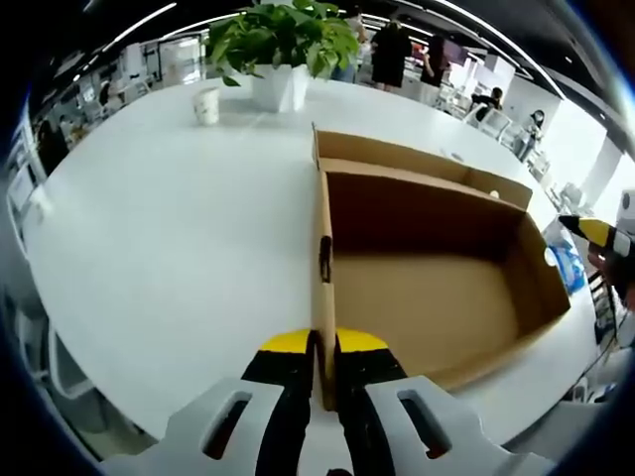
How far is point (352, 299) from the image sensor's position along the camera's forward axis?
174mm

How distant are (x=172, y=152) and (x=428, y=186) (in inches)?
17.13

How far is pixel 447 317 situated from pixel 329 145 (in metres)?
0.260

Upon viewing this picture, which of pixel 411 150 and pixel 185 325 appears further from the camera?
pixel 411 150

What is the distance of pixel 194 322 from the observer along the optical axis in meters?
0.152

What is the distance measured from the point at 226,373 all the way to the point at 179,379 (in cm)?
5.0

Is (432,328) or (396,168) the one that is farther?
(396,168)

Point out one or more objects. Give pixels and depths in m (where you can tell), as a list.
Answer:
- white table [169, 248]: 0.191 m
- small cup [206, 104]: 0.340 m
- potted plant [283, 50]
- shoe box [437, 288]: 0.190 m

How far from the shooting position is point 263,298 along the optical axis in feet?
0.585

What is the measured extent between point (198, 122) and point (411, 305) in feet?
1.837

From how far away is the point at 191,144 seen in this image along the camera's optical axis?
327mm

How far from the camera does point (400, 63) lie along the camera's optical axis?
178.9cm

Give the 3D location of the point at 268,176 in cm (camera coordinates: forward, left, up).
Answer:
(28.2, 8.0, 8.6)

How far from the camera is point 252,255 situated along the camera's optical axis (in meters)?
0.204

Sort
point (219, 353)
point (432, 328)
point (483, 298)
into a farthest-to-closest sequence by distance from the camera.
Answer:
1. point (483, 298)
2. point (432, 328)
3. point (219, 353)

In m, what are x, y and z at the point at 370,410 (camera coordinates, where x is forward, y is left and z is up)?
(0.048, -0.014, -0.055)

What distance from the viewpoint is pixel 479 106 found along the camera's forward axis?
177.6cm

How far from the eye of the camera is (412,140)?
0.441m
